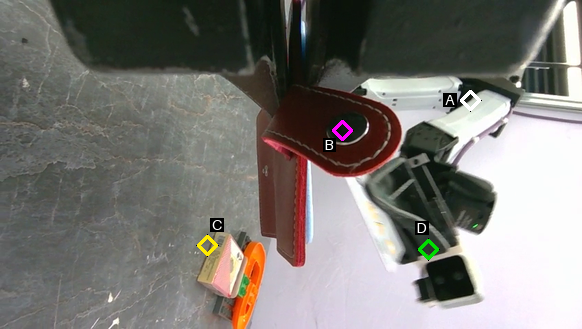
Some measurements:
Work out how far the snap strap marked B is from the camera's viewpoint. ~3.0in.
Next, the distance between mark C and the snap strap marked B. ~13.3in.
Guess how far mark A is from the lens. ~20.9in.
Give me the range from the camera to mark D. ~11.2in.
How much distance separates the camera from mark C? ~14.6in.
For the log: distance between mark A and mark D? ~14.5in.
